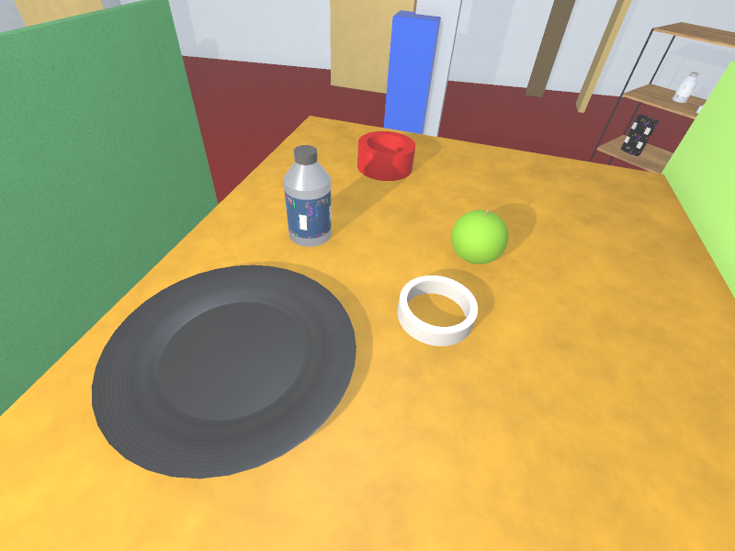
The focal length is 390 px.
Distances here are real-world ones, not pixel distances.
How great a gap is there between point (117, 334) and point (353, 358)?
25.7 cm

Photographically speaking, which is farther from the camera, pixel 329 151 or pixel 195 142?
pixel 195 142

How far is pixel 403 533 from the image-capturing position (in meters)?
0.317

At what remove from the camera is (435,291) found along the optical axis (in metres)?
0.514

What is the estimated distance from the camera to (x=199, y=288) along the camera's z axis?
485 mm

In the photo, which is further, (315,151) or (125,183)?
(125,183)

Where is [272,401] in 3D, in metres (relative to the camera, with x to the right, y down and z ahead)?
(-0.094, 0.125, 0.390)

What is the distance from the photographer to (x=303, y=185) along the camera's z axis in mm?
509

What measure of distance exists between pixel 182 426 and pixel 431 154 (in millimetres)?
664

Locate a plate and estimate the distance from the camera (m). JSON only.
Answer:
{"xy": [223, 371], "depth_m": 0.412}

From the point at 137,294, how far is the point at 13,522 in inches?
9.79

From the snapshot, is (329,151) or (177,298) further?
(329,151)

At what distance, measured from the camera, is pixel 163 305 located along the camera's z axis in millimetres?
462

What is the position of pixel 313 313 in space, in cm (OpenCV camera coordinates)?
(-6.4, 4.5, 46.7)

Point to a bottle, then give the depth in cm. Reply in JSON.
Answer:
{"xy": [308, 198], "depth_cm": 51.8}

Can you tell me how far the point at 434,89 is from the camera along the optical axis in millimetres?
2030

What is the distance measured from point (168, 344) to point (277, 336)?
11.7 cm

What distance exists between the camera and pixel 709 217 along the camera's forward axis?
2.068ft

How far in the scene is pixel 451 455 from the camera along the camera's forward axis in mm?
365
